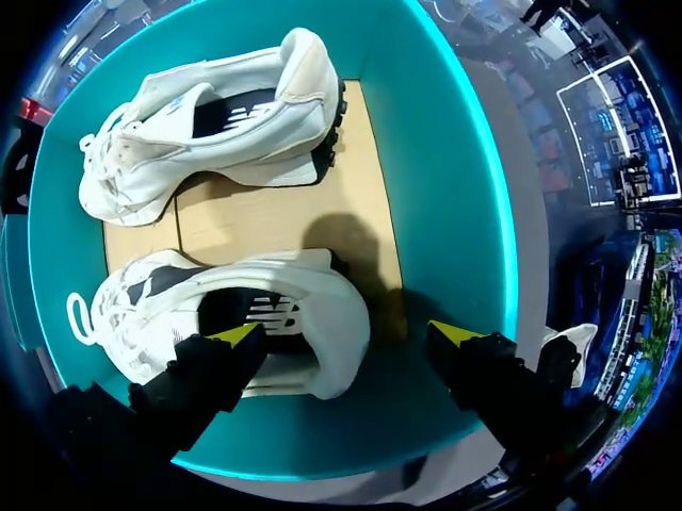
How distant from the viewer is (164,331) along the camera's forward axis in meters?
0.091

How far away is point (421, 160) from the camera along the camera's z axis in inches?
5.17

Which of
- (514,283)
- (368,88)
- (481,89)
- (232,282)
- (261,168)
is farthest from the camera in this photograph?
(481,89)

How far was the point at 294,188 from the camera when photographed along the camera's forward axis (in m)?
0.196

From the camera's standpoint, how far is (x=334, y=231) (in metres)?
0.202

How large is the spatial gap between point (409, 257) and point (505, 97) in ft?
1.102

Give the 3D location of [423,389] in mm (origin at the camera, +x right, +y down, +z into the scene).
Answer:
(58, 107, 137)

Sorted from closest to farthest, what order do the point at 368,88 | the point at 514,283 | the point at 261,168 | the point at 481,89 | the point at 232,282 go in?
1. the point at 514,283
2. the point at 232,282
3. the point at 261,168
4. the point at 368,88
5. the point at 481,89

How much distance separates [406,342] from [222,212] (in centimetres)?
22.1

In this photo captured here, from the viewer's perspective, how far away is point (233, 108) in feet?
0.474

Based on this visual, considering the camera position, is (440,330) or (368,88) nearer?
(440,330)

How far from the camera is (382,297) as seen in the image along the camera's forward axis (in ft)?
0.685

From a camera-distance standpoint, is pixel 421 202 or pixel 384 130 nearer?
pixel 421 202

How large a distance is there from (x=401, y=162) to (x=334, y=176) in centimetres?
6.5

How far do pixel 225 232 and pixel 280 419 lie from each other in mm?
166

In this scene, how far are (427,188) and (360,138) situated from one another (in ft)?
0.345

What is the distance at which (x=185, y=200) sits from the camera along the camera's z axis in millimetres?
181

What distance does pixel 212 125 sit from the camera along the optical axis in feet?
0.473

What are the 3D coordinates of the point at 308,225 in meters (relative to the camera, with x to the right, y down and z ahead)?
(-0.033, -0.018, 0.198)

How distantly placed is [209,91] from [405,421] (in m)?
0.269

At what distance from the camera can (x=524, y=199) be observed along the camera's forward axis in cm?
24.2

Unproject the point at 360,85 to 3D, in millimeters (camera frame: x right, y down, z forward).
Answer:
(16, -175, 202)

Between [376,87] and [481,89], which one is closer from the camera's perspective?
[376,87]
